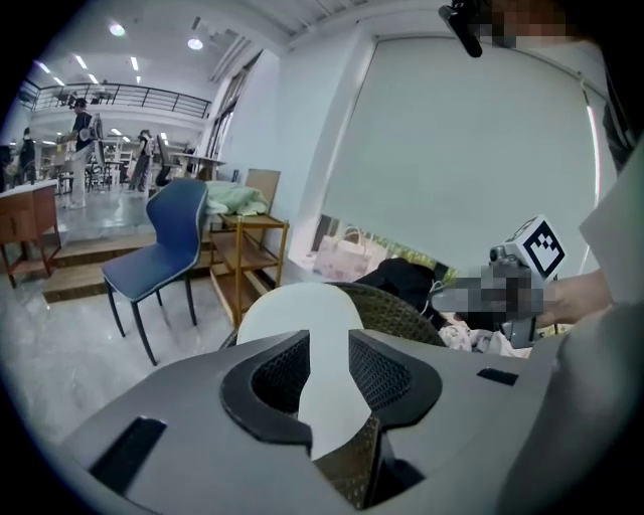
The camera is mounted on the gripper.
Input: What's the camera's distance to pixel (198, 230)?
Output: approximately 0.565 meters
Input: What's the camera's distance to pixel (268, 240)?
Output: approximately 1.268 meters
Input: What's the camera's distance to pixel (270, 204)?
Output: approximately 1.194 meters
